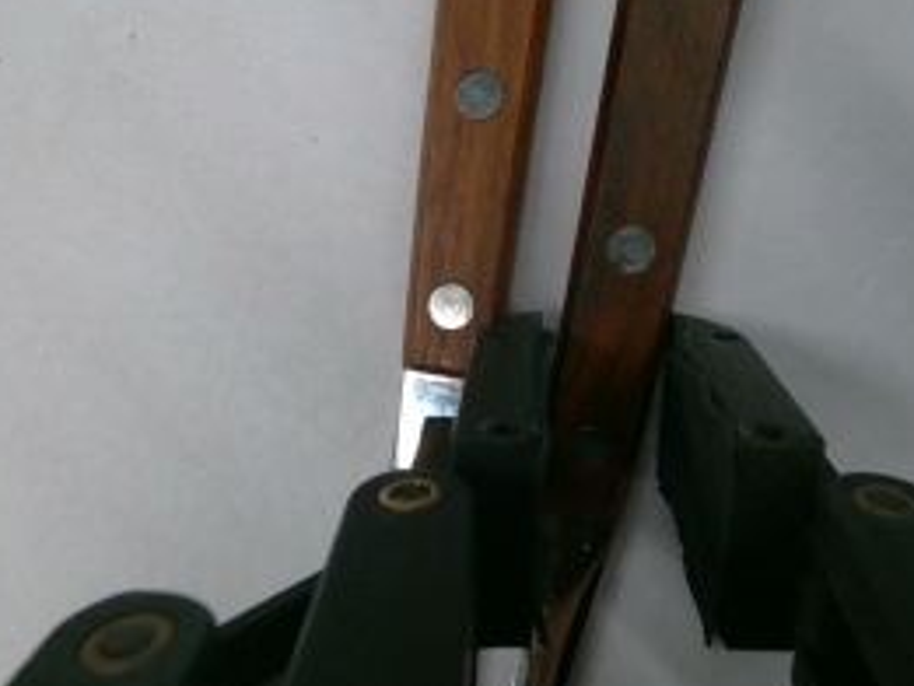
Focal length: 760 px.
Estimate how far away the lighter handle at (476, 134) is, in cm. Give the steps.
Physical size: about 1.4 cm
Opposite edges: (425, 129), (529, 140)
Apparent size = sqrt((529 - 425)^2 + (140 - 129)^2) = 105 px
Depth = focal length * physical size / apparent size = 760 * 1.4 / 105 = 10.1 cm
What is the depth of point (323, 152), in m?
0.106
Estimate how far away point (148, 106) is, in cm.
10.7
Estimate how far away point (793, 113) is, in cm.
10.3
